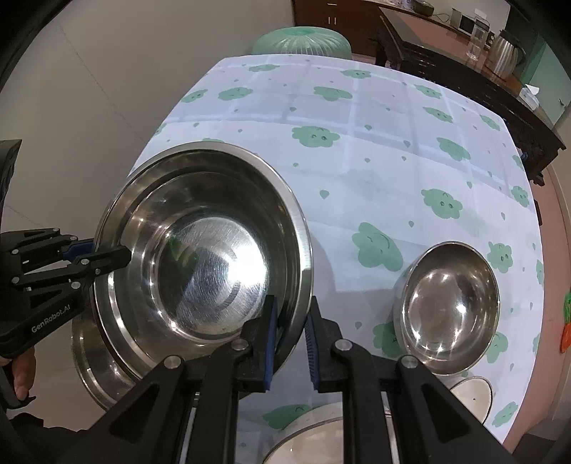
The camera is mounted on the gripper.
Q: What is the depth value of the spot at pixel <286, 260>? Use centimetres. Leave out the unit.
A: 13.9
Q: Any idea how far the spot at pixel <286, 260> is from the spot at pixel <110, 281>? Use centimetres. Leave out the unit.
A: 15.3
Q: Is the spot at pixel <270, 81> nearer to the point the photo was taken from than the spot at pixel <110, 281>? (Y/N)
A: N.
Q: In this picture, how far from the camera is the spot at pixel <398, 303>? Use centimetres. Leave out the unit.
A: 17.0
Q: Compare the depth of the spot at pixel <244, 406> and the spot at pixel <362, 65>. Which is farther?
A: spot at pixel <362, 65>
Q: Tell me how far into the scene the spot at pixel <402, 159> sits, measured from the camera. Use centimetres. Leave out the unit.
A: 26.6
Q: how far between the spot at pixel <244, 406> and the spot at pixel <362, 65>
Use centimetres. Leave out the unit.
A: 65.7
